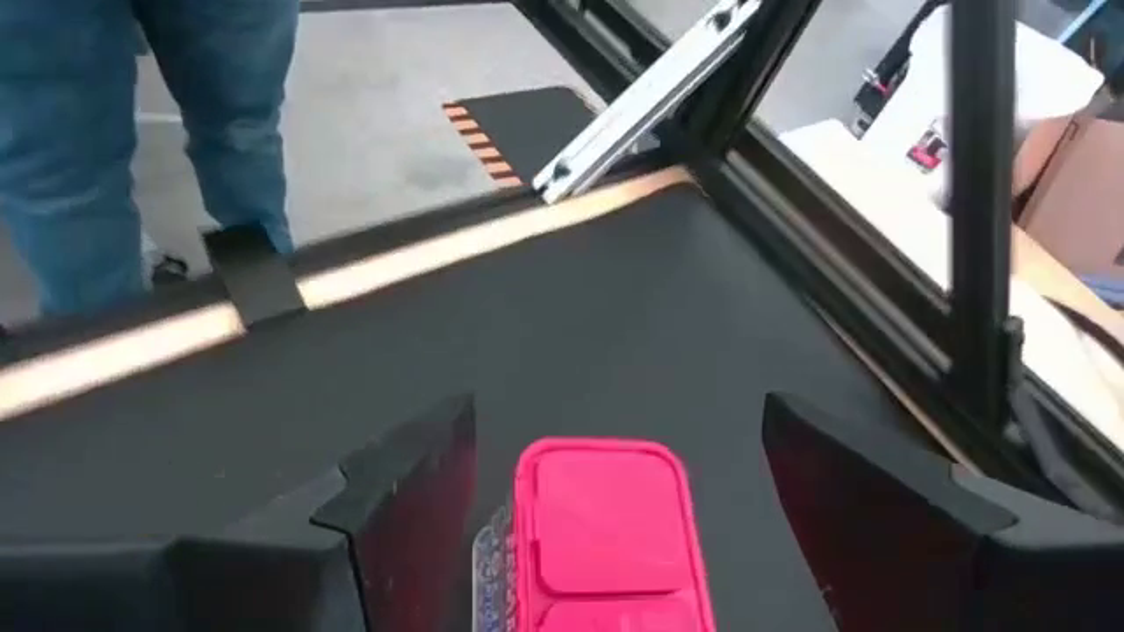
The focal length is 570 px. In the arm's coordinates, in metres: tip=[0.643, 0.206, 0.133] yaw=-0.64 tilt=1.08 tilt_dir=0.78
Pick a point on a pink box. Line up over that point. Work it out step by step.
Pink box: at (598, 525)
Going straight down, the gripper lands at: (562, 496)
Offset right in the picture ~ 0.010 m
Offset up in the picture ~ -0.006 m
Picture right, in the arm's axes = (cos(yaw), sin(yaw)) = (cos(-0.64), sin(-0.64)) = (0.802, -0.597)
Picture up, in the arm's axes = (-sin(yaw), cos(yaw)) = (0.597, 0.802)
Move = offset right * picture right + offset up * picture up = 0.010 * (0.802, -0.597) + (-0.006) * (0.597, 0.802) = (0.004, -0.011) m
New position = tip + move = (0.643, 0.206) + (0.004, -0.011) = (0.647, 0.195) m
Length of the move = sqrt(0.004**2 + (-0.011)**2) = 0.012 m
Lined up already (within 0.02 m)? 0.012 < 0.02, so yes
